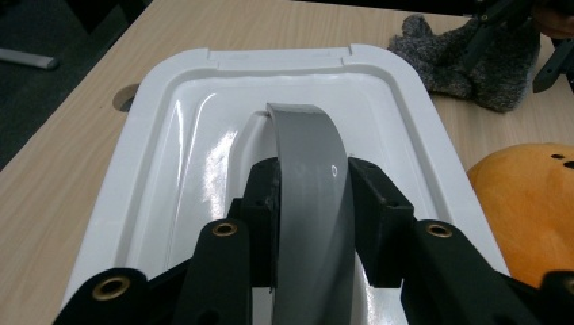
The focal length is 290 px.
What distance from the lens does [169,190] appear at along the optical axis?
18.0cm

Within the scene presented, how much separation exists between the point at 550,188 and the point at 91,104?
445 millimetres

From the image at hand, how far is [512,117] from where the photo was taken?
32.4 centimetres

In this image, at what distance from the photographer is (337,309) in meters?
0.089

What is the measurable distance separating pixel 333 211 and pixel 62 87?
1.716 metres

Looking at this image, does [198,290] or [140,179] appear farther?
[140,179]

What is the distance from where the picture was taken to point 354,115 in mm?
202

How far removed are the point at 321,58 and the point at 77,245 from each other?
0.264 m

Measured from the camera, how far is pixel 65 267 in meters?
0.251

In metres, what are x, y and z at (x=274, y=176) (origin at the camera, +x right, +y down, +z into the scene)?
(-0.004, 0.004, 0.093)

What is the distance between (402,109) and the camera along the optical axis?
0.191m

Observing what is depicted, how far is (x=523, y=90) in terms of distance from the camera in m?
0.305

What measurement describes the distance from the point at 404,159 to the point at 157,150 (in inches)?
6.02

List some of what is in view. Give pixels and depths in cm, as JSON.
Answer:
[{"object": "grey arched handle", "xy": [307, 163], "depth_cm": 10.2}, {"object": "white lid", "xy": [176, 129], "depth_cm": 19.8}]

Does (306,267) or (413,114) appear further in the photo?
(413,114)

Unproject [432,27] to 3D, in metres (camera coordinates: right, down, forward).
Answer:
(0.206, -0.191, 0.413)

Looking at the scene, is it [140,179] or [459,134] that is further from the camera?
[459,134]

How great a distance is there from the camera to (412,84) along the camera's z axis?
195mm
